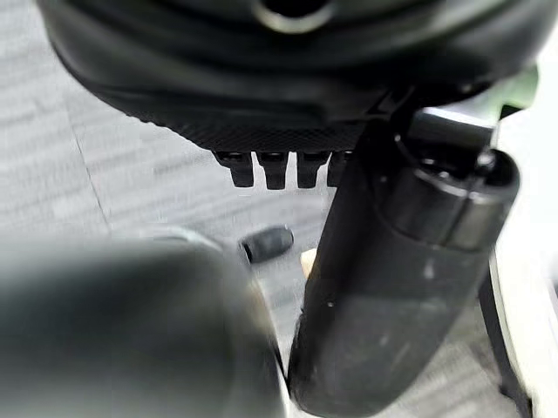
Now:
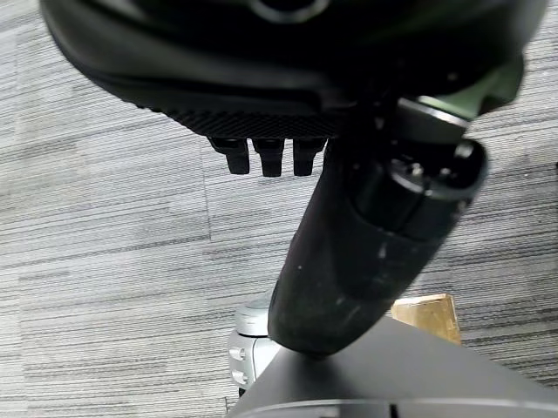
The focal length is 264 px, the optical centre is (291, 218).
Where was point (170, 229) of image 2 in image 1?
[65, 236]
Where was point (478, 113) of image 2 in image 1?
on the gripper
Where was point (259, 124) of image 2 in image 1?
on the gripper
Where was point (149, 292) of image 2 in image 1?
hidden
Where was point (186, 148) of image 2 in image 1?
[66, 146]
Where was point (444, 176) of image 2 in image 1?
on the gripper
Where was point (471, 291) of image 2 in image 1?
hidden
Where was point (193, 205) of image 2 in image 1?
[87, 205]
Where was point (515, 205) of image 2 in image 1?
hidden
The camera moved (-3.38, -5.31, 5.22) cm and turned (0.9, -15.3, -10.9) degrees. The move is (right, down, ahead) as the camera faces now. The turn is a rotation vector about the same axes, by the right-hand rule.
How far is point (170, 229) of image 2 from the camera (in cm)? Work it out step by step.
Same point in image 1: (65, 236)
Lens distortion: small
With the camera's turn undone = (65, 236) rotated by (-0.9, 15.3, 10.9) degrees = (166, 207)
Shift in y = 207 - 229 = -22 px
Pixels from centre = 207 - 218 = -11 px
Depth = (focal length * move down - pixels from centre * move ahead) / shift = (264 * (-5.31) - (-11) * 5.22) / (-22) = (-1401.84 - (-57.42)) / (-22) = -1344.42 / (-22) = 61.1 cm
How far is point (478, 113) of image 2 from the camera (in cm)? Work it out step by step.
Same point in image 1: it moves with the camera, so can't triangulate
Depth ~ 5.0 cm
